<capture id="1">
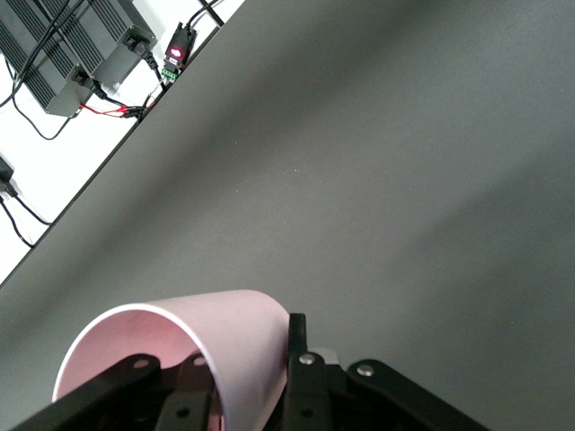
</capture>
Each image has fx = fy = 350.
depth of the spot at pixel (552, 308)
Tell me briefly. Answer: Estimated at 42.3 centimeters.
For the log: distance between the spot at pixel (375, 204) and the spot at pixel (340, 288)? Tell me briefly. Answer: ~13.2 centimeters
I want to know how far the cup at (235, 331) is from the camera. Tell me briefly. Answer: It's roughly 12.4 centimeters from the lens.
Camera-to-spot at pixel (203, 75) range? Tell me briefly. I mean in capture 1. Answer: I'd say 53.6 centimeters.
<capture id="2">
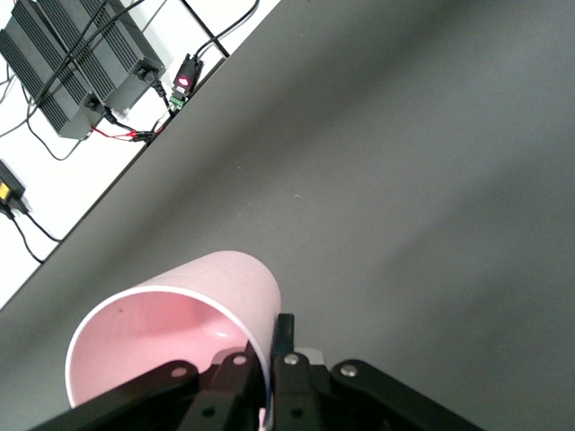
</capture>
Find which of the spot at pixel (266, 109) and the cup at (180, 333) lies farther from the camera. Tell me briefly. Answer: It's the spot at pixel (266, 109).
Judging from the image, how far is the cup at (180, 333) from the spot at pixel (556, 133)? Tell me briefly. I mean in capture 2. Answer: 48.1 centimeters
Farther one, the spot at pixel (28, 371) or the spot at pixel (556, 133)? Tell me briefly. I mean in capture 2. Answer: The spot at pixel (28, 371) is the more distant one.
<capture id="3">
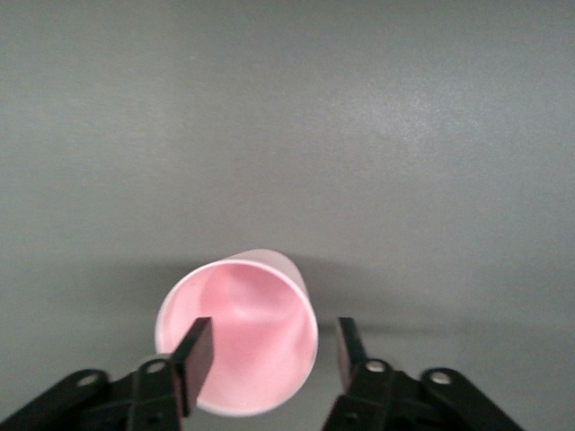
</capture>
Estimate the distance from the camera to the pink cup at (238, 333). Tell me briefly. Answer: Maybe 19.8 centimeters.
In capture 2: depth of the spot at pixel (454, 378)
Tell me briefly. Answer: Close to 48.0 centimeters.
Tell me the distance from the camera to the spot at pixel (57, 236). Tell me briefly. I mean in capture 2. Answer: It's about 70.4 centimeters away.
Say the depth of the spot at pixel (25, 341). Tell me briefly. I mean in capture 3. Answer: Roughly 25.2 centimeters from the viewpoint.
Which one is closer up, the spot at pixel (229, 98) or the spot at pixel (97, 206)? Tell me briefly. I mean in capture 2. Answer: It looks like the spot at pixel (229, 98) is nearer.
